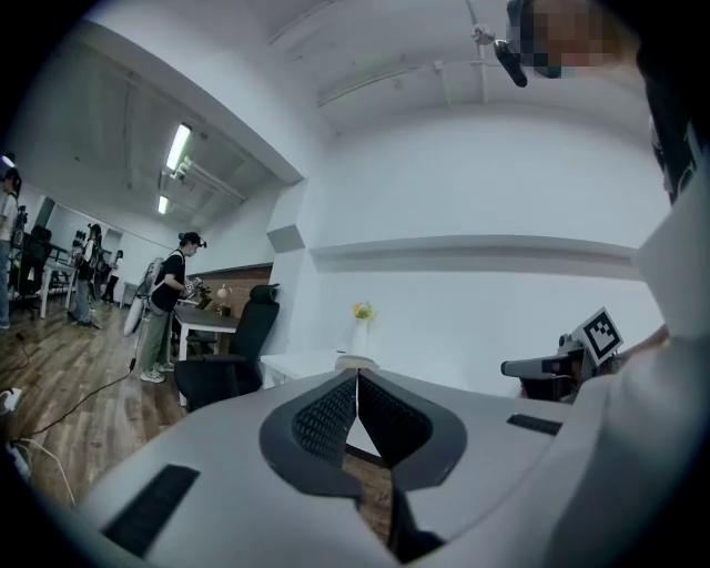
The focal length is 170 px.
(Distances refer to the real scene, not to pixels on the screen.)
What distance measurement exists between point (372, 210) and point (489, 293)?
930mm

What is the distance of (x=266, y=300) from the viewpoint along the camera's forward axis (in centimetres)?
120.4

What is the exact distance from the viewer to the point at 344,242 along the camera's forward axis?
3.850 feet

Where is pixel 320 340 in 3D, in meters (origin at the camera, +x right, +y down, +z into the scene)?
(-0.275, 0.444, 1.256)

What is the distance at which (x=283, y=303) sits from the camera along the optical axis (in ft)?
4.180

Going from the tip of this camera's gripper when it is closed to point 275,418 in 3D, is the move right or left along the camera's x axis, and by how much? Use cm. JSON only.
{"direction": "left", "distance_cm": 4.0}

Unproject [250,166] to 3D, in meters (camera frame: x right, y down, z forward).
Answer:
(-1.839, -2.044, 2.302)

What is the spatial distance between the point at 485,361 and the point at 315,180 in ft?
6.094

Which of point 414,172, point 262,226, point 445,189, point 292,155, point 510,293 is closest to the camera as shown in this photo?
point 510,293

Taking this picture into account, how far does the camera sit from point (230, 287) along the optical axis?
2201mm

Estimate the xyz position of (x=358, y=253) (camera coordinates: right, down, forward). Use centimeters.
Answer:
(2.8, -23.3, 128.8)

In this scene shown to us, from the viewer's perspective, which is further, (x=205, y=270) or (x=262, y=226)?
(x=205, y=270)

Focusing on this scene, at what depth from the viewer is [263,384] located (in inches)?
38.85

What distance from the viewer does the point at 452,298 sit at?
2.962 feet

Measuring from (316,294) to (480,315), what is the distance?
1.184 metres

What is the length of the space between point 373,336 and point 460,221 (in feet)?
2.914

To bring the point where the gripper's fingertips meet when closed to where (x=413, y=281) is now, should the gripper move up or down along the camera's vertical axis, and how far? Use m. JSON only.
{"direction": "up", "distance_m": 0.067}

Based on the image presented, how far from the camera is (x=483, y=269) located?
852 mm

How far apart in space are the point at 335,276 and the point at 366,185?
0.780m

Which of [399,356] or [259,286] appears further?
[259,286]

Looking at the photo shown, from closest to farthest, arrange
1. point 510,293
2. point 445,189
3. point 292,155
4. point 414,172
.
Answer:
1. point 510,293
2. point 445,189
3. point 414,172
4. point 292,155

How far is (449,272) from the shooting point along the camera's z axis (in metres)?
0.944

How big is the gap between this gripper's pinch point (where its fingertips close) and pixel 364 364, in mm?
563

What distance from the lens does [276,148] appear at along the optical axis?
42.47 inches

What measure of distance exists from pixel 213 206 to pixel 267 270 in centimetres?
332.4

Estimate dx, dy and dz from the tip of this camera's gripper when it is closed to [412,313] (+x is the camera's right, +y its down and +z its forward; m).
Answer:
(0.342, 0.132, 0.884)
